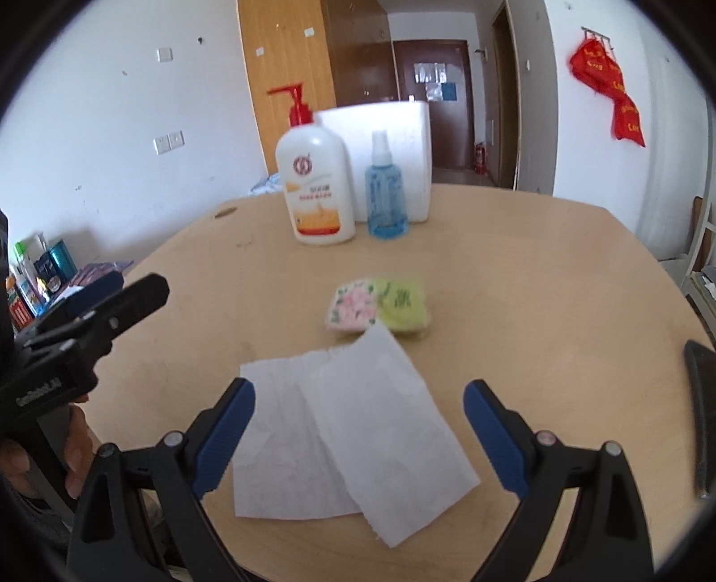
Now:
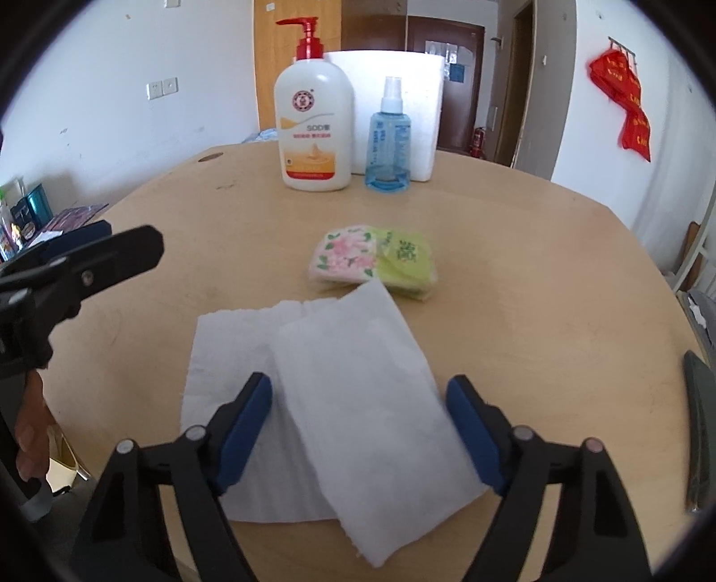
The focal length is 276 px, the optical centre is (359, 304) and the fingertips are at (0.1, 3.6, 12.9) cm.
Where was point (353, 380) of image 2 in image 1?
[364, 410]
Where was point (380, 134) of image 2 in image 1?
[376, 184]
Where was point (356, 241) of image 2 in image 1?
[361, 294]
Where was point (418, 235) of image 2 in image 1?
[415, 280]
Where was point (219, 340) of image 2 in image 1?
[260, 385]
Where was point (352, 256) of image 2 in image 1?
[359, 309]
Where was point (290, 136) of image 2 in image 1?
[296, 198]
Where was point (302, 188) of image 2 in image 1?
[313, 243]
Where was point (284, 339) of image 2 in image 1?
[313, 380]
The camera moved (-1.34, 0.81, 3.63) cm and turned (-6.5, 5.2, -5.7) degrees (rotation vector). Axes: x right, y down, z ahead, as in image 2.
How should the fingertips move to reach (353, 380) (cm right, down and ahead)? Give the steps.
Same point in image 1: (364, 410)
Lens distortion: small
With the camera's turn undone = (364, 410) rotated by (6.5, -5.2, 5.7) degrees = (330, 375)
Parallax in x = 330 - 353 = -23 px
Pixels from centre = 330 - 359 = -29 px
Depth = (focal length * move right - pixels from centre * move ahead) / parallax = (276 * (-1.34) - (-29) * 3.63) / (-23) = (-369.84 - (-105.27)) / (-23) = -264.57 / (-23) = 11.5 cm
Right of the camera = (x - centre x) * depth / focal length = (353 - 359) * 11.5 / 276 = -0.2 cm
Down from the camera = (y - centre y) * depth / focal length = (380 - 304) * 11.5 / 276 = 3.2 cm
From the fingertips = (right, down, depth) - fingertips = (-0.2, 3.2, 11.5) - (0.1, 3.6, 12.9) = (-0.3, -0.4, -1.4) cm
Between the fingers? yes
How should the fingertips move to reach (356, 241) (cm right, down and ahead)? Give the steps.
Same point in image 1: (361, 294)
Lens distortion: too large to triangulate
Depth by eye: about 17.3 cm
Right of the camera: about -0.1 cm
Down from the camera: about -4.1 cm
From the fingertips = (right, down, depth) - fingertips = (-0.1, -4.1, 17.3) - (0.1, 3.6, 12.9) = (-0.2, -7.7, 4.4) cm
Between the fingers? no
